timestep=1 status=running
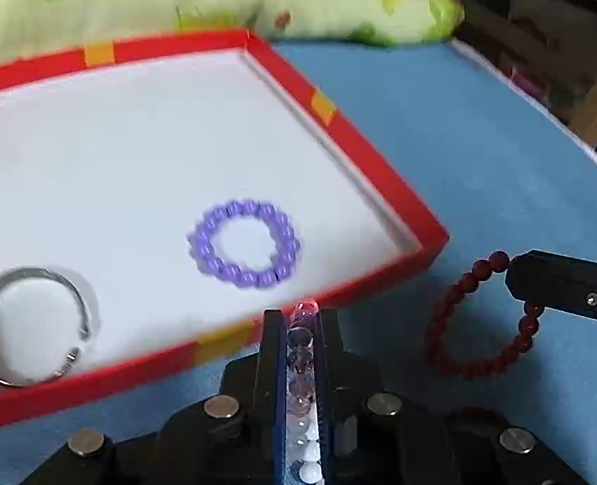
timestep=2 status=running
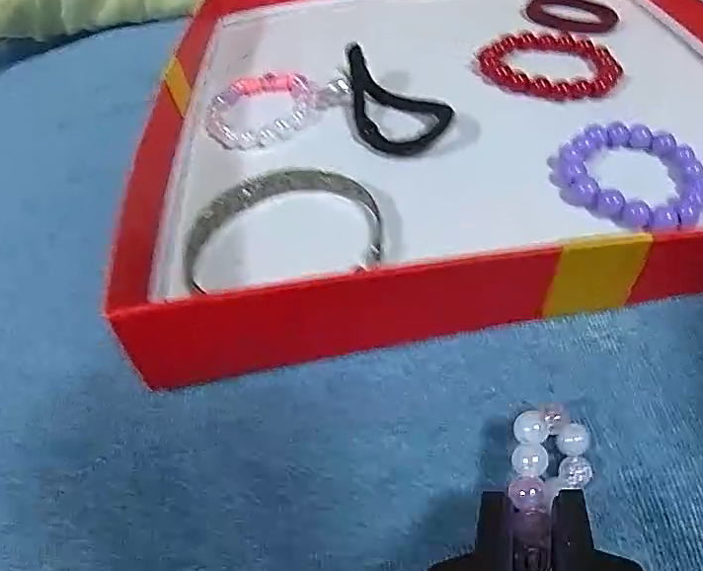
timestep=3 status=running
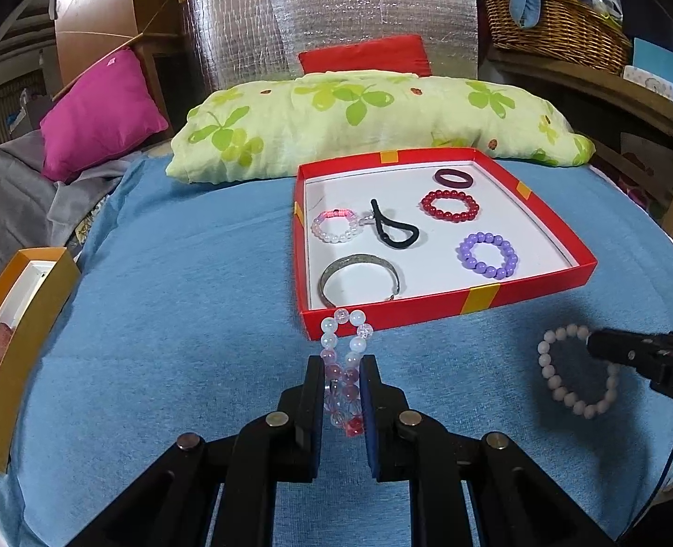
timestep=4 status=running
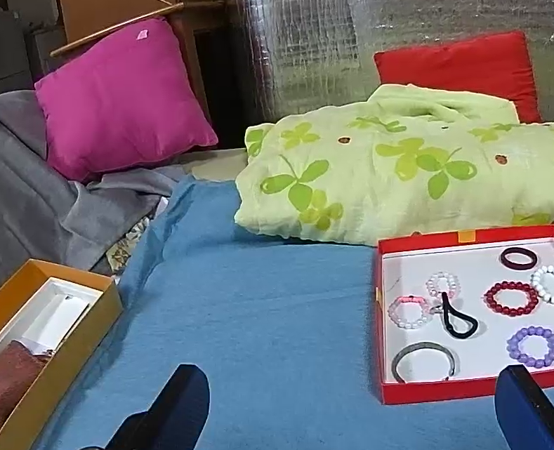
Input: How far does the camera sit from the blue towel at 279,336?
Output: ~50.3 cm
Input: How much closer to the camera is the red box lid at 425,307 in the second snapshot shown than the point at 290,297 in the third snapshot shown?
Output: 8.4 cm
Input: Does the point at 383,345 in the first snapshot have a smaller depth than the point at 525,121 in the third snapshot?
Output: Yes
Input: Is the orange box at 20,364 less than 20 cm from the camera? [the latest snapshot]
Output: No
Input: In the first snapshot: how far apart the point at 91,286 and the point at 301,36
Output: ~34.2 cm
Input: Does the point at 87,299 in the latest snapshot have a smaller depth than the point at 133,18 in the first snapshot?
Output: No
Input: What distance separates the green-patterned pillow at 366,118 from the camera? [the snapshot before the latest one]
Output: ~37.5 cm
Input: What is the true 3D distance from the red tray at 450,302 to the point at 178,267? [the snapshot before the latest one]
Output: ~27.9 cm
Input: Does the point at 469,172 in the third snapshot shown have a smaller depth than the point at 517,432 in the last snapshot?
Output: No
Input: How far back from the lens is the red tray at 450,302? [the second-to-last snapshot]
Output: ~18.5 cm
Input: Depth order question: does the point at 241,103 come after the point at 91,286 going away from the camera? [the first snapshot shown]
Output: Yes
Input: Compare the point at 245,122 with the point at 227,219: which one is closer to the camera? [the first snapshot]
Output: The point at 227,219
